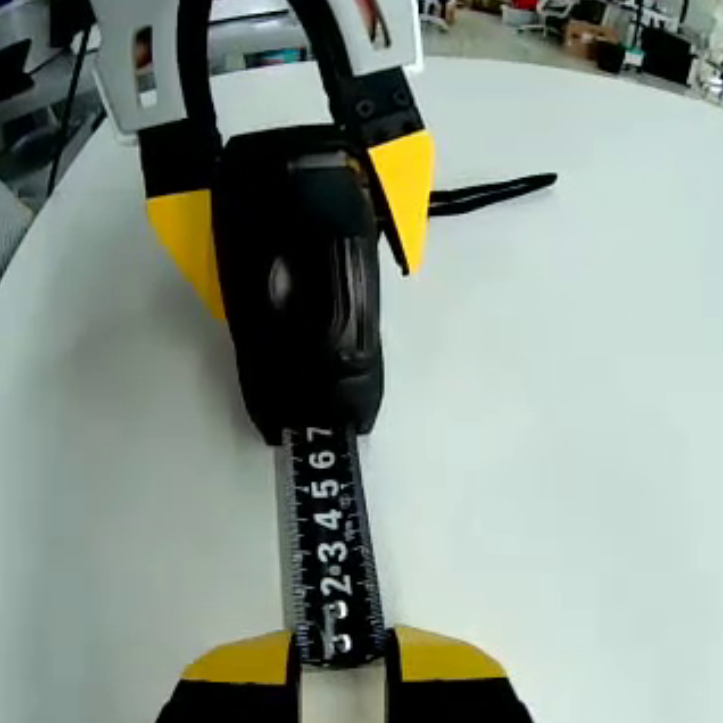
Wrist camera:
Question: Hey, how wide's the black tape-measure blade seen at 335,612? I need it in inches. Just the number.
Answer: 1

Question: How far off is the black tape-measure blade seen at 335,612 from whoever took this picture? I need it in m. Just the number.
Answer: 0.12

